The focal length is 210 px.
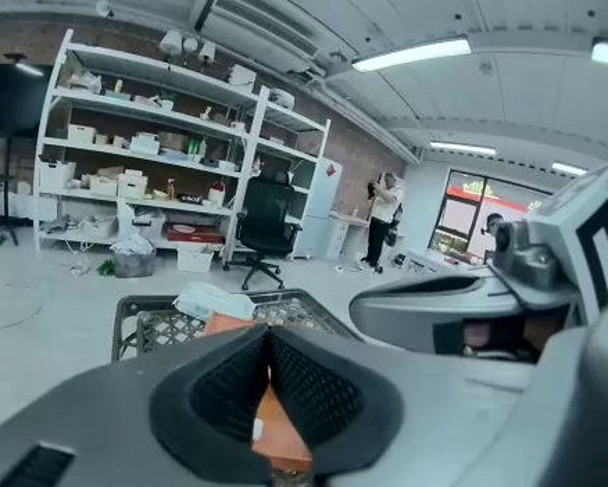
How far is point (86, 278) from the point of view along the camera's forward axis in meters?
1.086

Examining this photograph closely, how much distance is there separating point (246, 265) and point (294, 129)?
2.065 metres

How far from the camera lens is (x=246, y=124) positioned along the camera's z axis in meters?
2.300

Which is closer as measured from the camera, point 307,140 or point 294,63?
point 294,63

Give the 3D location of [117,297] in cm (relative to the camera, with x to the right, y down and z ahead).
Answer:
(-129.4, 42.8, 111.6)

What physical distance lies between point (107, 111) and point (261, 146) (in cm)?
181.4

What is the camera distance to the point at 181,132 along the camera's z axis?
6.239ft

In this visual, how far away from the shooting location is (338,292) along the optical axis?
2.521 meters

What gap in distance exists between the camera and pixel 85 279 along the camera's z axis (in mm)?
1064

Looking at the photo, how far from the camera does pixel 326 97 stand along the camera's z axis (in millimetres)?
2760

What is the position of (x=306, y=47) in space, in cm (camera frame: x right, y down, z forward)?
(12.0, -214.7, 177.0)

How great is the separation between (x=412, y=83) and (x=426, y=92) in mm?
263

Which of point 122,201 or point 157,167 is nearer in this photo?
point 122,201

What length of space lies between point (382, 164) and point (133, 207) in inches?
186.88

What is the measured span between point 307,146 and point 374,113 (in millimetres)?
1776

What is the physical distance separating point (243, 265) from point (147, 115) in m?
1.881

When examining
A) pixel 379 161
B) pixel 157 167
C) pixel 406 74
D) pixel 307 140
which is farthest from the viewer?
pixel 379 161

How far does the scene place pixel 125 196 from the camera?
1.364m

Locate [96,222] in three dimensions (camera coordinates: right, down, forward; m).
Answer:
(-1.814, -0.143, 1.295)

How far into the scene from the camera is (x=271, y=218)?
7.265 feet

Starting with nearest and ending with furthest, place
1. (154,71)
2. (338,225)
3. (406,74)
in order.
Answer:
1. (154,71)
2. (406,74)
3. (338,225)

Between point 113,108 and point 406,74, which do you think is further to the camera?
point 406,74

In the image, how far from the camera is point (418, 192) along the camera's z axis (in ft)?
16.684
